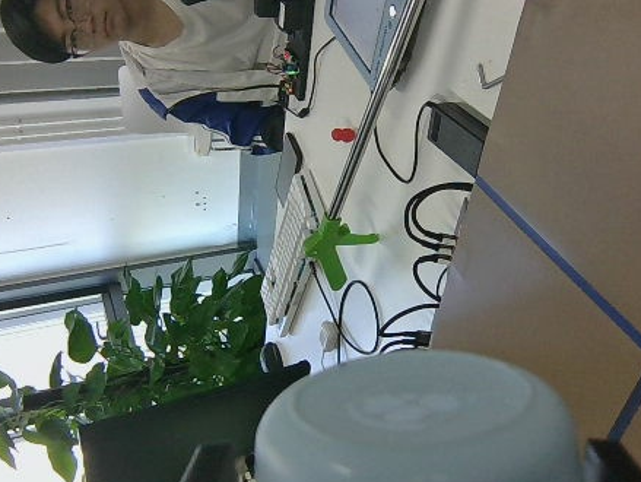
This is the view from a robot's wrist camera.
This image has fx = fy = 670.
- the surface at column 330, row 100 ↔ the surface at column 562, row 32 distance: 61.9 cm.
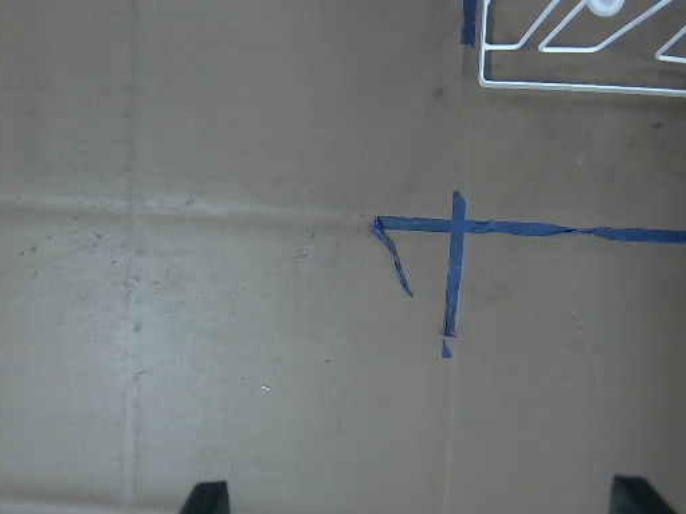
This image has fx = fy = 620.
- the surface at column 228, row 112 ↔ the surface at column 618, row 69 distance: 29.5 cm.
